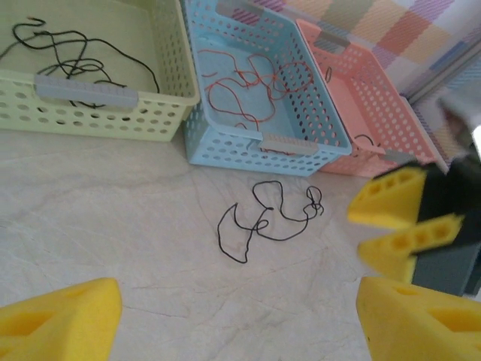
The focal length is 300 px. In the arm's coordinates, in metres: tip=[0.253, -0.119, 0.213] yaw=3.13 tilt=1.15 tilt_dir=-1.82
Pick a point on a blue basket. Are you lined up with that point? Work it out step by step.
Blue basket: pixel (248, 143)
Spot straight below the gripper: (124, 358)
Offset right in the picture: about 0.078 m
Offset up in the picture: about 0.204 m
Picture right, in the arm's axes = (cos(yaw), sin(yaw)) = (cos(3.13), sin(3.13)) = (-1.000, 0.012)
Picture up, in the arm's axes = (-sin(yaw), cos(yaw)) = (-0.012, -1.000)
Move = offset right * picture right + offset up * picture up = 0.078 * (-1.000, 0.012) + 0.204 * (-0.012, -1.000) = (-0.080, -0.203) m
Target = tip + move = (0.253, -0.119) + (-0.080, -0.203) = (0.173, -0.322) m
Distance to move = sqrt((-0.080)^2 + (-0.203)^2) = 0.218 m
Lined up (within 0.02 m)? 0.218 >= 0.02, so no
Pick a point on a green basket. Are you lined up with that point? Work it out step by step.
Green basket: pixel (90, 116)
Spot straight below the gripper: (124, 358)
Offset right in the picture: about -0.082 m
Offset up in the picture: about 0.197 m
Picture right, in the arm's axes = (cos(yaw), sin(yaw)) = (cos(3.13), sin(3.13)) = (-1.000, 0.012)
Picture up, in the arm's axes = (-sin(yaw), cos(yaw)) = (-0.012, -1.000)
Move = offset right * picture right + offset up * picture up = -0.082 * (-1.000, 0.012) + 0.197 * (-0.012, -1.000) = (0.080, -0.198) m
Target = tip + move = (0.253, -0.119) + (0.080, -0.198) = (0.333, -0.317) m
Distance to move = sqrt(0.080^2 + (-0.198)^2) = 0.214 m
Lined up (within 0.02 m)? 0.214 >= 0.02, so no
